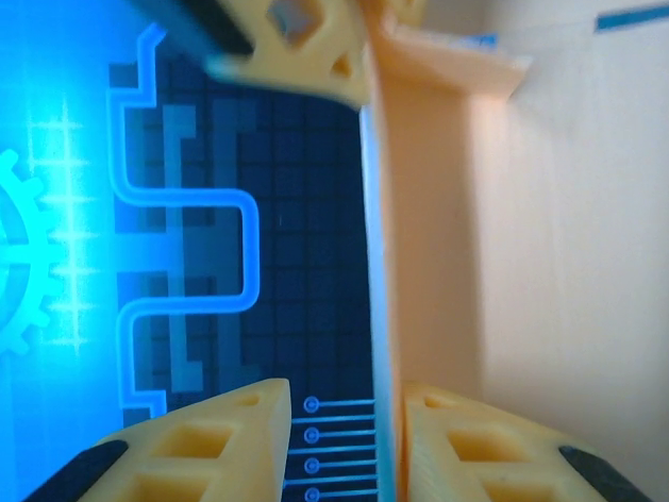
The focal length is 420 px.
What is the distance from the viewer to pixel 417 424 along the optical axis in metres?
0.071

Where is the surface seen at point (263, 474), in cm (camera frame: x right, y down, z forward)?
(-1.2, 3.8, 7.0)

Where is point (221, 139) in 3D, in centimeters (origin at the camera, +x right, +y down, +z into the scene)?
(-12.0, -11.8, 43.9)

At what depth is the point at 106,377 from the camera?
445 millimetres

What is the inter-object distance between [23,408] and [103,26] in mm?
409

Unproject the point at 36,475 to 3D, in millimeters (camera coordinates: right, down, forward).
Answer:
(-321, 242, 444)

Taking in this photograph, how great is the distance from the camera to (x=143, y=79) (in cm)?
42.6

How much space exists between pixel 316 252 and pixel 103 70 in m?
0.289

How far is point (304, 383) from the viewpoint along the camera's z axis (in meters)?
0.469

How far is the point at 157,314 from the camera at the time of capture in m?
0.446

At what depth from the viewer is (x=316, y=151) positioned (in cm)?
45.0

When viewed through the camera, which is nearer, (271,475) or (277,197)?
(271,475)

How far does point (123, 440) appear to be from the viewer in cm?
6.7

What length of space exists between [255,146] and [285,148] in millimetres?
32

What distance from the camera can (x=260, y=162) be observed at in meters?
0.445

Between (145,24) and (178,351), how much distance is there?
0.345 m

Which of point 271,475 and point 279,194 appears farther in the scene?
point 279,194

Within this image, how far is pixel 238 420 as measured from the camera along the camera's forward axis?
0.239ft

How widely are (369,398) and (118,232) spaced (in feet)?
1.089

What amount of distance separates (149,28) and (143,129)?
0.341 ft

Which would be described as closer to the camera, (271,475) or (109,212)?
(271,475)
